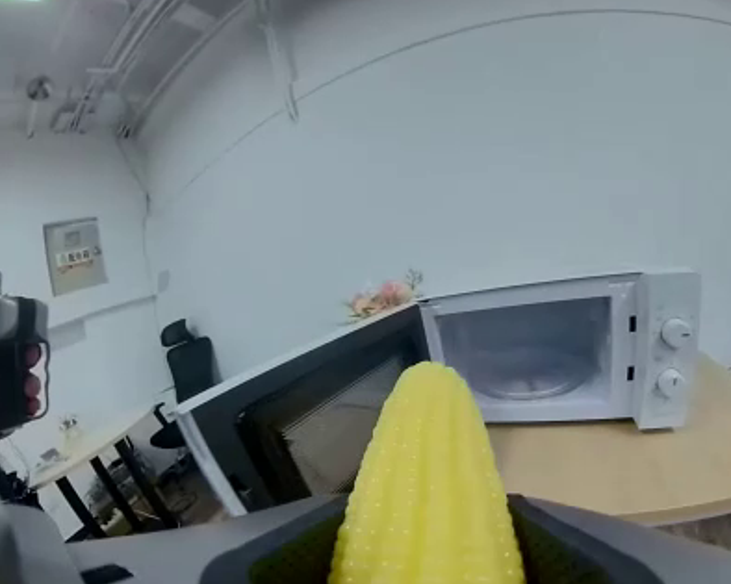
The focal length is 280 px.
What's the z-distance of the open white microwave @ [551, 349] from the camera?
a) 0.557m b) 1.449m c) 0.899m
a) 0.557m
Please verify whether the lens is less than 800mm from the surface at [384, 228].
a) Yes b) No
b) No
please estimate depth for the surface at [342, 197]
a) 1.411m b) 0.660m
a) 1.411m
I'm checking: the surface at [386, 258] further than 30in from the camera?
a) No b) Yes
b) Yes
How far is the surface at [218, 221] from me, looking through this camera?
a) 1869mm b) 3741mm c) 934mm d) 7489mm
a) 1869mm
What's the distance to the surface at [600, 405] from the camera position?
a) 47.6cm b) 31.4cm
b) 31.4cm
